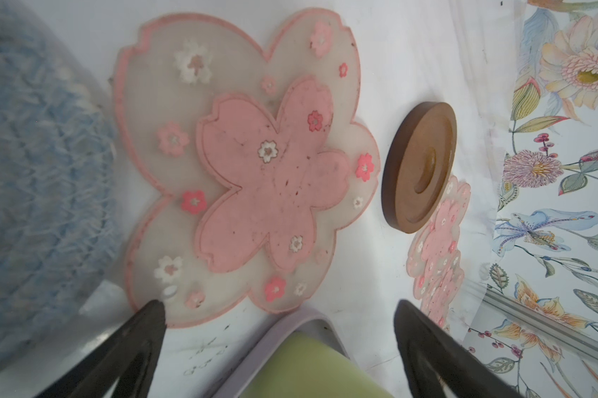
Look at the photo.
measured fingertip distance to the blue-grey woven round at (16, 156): 94 mm
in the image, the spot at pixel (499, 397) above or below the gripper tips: below
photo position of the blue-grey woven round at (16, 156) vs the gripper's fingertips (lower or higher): higher
